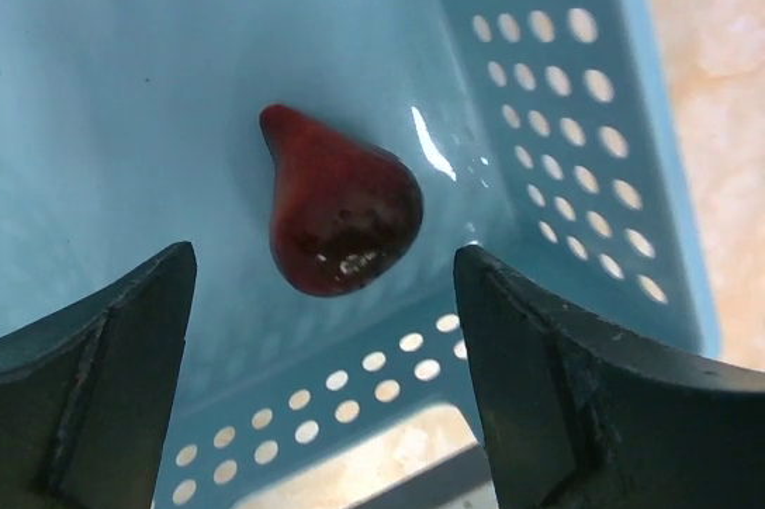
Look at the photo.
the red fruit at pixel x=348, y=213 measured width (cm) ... 4.3
